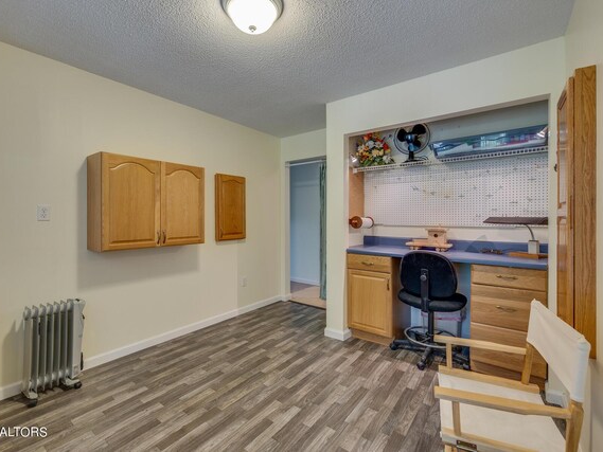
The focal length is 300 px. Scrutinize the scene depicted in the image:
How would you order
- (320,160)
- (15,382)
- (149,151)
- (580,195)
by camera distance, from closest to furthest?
(580,195) → (15,382) → (149,151) → (320,160)

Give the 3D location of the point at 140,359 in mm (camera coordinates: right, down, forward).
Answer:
(-1478, 1222, 2659)

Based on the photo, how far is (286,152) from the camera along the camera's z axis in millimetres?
4498

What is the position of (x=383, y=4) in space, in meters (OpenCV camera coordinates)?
(0.48, -1.30, 1.76)

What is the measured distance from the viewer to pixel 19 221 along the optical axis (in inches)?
83.4

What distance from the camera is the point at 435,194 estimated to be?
3.24 m

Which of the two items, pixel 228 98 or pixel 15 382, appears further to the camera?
pixel 228 98

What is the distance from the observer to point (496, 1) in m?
1.76

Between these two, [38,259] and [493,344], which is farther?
[38,259]

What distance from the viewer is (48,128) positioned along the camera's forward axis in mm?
2252

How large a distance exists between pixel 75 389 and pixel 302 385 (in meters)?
1.71

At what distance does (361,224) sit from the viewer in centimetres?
330

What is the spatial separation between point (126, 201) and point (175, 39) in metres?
1.30

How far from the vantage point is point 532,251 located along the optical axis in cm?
256

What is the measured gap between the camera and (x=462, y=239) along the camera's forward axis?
10.1ft

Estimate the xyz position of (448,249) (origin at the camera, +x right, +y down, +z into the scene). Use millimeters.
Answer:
(1473, 233, 3036)

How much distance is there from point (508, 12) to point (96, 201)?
316 cm

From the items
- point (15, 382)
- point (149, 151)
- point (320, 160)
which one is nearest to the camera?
point (15, 382)

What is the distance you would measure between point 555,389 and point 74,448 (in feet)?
9.99

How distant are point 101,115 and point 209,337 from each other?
240cm

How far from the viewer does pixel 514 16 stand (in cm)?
189

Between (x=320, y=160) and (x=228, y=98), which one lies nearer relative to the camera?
(x=228, y=98)

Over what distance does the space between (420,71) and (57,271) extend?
11.2ft
